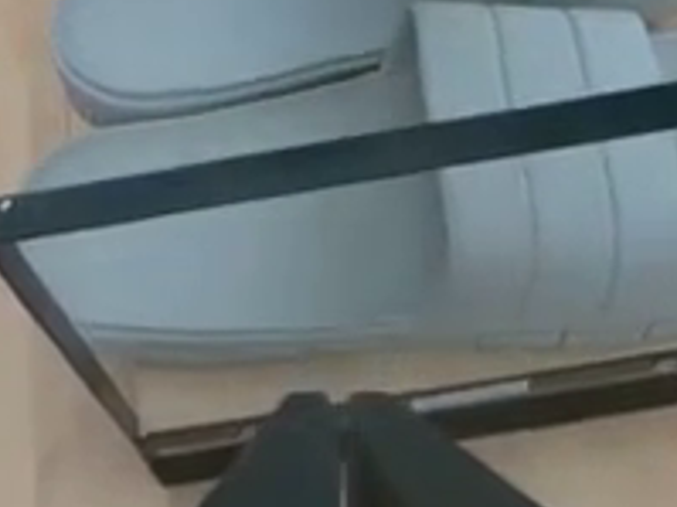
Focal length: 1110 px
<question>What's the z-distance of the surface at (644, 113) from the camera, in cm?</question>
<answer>22.7</answer>
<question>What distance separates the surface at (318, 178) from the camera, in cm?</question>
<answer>23.8</answer>
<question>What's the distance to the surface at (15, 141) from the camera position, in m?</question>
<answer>0.464</answer>
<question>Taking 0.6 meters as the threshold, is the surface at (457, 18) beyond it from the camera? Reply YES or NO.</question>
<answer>NO</answer>
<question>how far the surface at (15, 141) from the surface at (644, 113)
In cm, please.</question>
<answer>31.0</answer>
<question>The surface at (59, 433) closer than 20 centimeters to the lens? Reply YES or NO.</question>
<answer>NO</answer>
